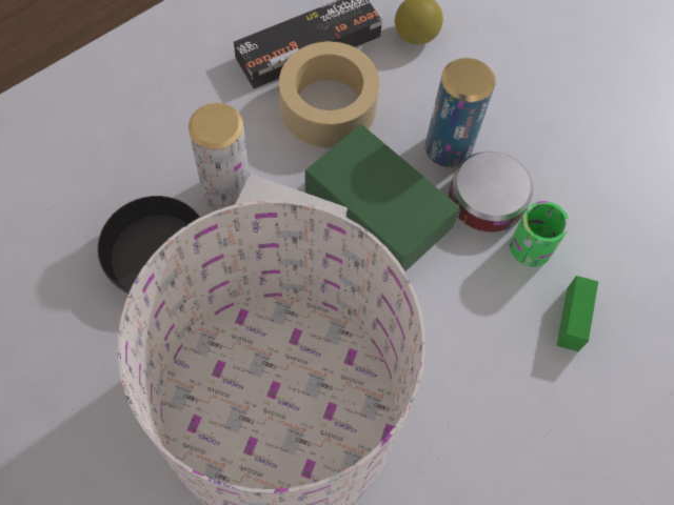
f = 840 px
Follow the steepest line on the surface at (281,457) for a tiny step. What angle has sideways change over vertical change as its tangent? roughly 90°
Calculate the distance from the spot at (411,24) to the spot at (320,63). roughly 11.4 cm
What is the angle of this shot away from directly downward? roughly 25°
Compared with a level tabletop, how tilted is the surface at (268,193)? roughly 0°
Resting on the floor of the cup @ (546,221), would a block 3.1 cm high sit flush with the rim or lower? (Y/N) Y
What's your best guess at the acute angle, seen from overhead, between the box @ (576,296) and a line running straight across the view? roughly 74°
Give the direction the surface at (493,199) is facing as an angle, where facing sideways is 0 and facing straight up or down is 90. roughly 90°
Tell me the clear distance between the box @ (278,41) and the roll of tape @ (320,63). roughly 0.6 cm
